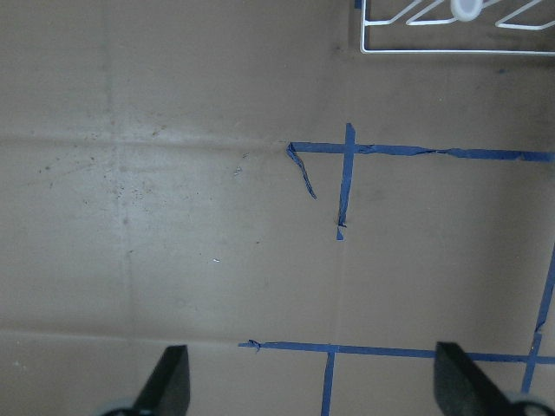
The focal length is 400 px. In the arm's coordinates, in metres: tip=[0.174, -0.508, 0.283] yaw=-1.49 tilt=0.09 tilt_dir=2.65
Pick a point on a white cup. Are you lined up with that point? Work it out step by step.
White cup: pixel (463, 15)
Spot straight below the gripper: (303, 211)
Offset right in the picture ~ 0.096 m
Offset up in the picture ~ 0.152 m
Picture right, in the arm's axes = (cos(yaw), sin(yaw)) = (cos(-1.49), sin(-1.49)) = (0.081, -0.997)
Picture up, in the arm's axes = (-sin(yaw), cos(yaw)) = (0.997, 0.081)
Move = offset right * picture right + offset up * picture up = 0.096 * (0.081, -0.997) + 0.152 * (0.997, 0.081) = (0.159, -0.083) m
New position = tip + move = (0.174, -0.508) + (0.159, -0.083) = (0.333, -0.591) m
Distance to move = sqrt(0.159**2 + (-0.083)**2) = 0.179 m
Lined up (within 0.02 m)? 0.179 >= 0.02, so no
